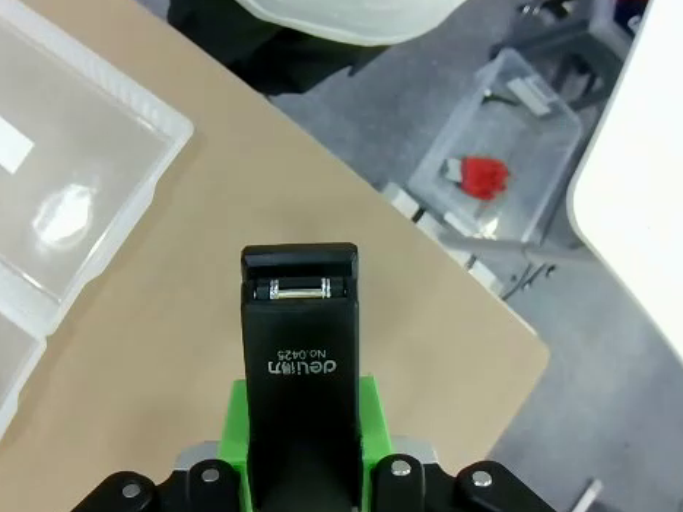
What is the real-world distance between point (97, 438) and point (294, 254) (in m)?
0.438

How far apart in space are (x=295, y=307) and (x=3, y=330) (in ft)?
1.423

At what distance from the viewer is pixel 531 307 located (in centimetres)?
166.2

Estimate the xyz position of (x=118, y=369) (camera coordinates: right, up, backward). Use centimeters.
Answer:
(-21.2, -11.0, -46.7)

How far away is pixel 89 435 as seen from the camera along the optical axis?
0.460m

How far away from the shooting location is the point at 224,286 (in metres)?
0.495

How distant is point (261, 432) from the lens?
12.9cm

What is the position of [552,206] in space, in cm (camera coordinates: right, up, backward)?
(69.9, 16.3, -165.1)

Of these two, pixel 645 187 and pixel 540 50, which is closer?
pixel 645 187

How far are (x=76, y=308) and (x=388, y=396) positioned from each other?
334 mm

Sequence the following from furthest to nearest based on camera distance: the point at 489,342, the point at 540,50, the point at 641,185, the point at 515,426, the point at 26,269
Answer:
the point at 515,426 → the point at 540,50 → the point at 641,185 → the point at 489,342 → the point at 26,269

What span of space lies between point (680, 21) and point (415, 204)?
3.068 feet

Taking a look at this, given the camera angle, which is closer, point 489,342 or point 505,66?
point 489,342

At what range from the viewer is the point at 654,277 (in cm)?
68.6

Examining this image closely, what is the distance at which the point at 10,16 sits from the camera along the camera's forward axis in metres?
0.386

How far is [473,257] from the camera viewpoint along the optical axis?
1.590 metres

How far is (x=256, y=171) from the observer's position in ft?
1.636

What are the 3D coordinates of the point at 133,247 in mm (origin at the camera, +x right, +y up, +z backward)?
(-193, 8, -466)

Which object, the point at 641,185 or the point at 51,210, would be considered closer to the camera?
the point at 51,210

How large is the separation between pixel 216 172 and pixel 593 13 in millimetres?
1231

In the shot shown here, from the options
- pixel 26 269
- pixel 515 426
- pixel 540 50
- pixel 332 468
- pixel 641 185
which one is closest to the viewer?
pixel 332 468

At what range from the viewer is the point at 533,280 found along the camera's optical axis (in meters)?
1.662

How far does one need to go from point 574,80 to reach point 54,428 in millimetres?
1699
